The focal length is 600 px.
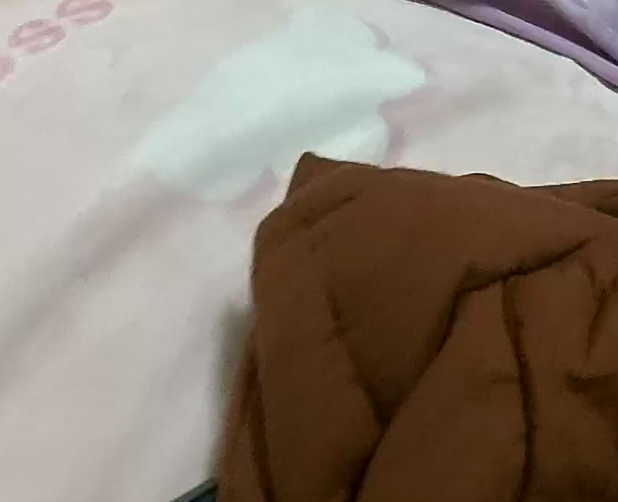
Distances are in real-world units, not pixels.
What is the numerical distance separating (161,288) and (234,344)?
0.028 metres

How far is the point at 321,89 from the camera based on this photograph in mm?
253

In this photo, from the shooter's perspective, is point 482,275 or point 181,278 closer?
point 482,275

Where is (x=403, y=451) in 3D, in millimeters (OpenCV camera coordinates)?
(17, 36, 104)

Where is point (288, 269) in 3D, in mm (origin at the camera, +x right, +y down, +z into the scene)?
(-5, 4, 132)

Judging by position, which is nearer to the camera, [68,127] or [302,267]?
[302,267]

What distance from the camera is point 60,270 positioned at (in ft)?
0.572

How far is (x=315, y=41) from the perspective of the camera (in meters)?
0.273

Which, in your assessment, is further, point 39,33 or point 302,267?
point 39,33

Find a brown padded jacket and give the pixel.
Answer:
(506, 363)

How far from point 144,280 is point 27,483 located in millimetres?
70

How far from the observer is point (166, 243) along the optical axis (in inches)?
7.48

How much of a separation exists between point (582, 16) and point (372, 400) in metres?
0.334

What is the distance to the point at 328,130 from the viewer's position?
23.9cm

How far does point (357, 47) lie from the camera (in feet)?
0.913

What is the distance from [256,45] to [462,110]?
3.95 inches

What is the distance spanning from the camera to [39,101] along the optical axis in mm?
211

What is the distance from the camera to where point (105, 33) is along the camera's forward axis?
242 mm
